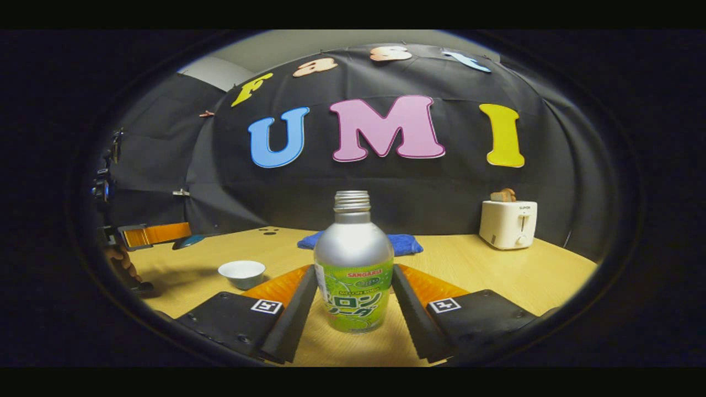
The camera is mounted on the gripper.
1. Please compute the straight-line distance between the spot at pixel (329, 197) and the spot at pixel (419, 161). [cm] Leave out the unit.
34.2
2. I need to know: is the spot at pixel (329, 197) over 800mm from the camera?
Nope.
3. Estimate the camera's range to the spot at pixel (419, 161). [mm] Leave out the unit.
530
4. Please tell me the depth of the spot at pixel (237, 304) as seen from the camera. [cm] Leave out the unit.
6.2
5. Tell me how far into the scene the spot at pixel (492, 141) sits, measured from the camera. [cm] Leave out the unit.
43.8
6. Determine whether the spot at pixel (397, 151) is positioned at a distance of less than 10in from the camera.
Nope.
